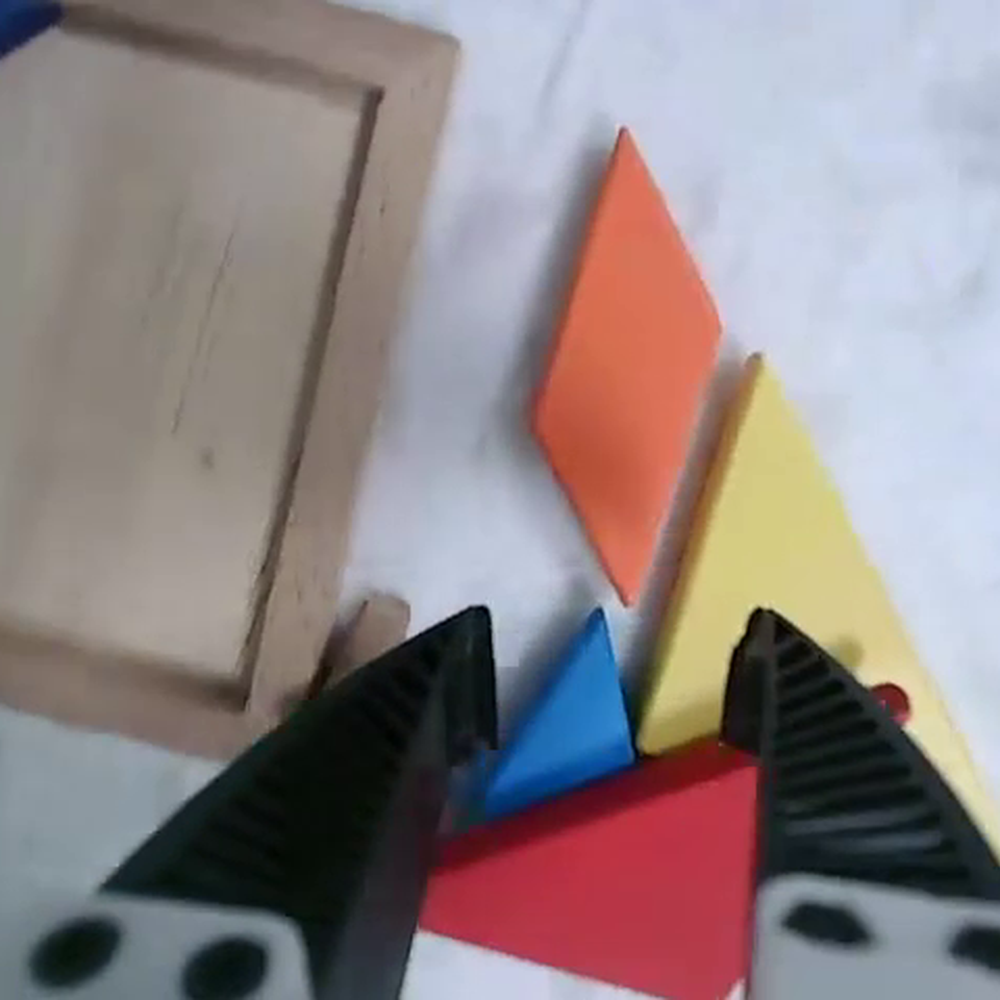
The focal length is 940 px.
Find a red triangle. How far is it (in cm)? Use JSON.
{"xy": [582, 886], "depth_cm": 16.0}
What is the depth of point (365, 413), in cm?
16.3
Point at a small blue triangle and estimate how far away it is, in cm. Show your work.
Position in the image: (559, 726)
Endpoints: (524, 710), (612, 773)
Apparent size = √((612 - 524)² + (773 - 710)²) = 108 px
Actual size ≈ 1.9 cm
Distance = focal length · actual size / apparent size = 940 · 1.9 / 108 = 16.5 cm
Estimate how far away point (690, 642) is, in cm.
16.0
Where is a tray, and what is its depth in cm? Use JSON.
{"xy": [378, 313], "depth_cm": 16.3}
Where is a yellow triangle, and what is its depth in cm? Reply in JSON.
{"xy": [780, 551], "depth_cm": 15.9}
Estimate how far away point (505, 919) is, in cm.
16.2
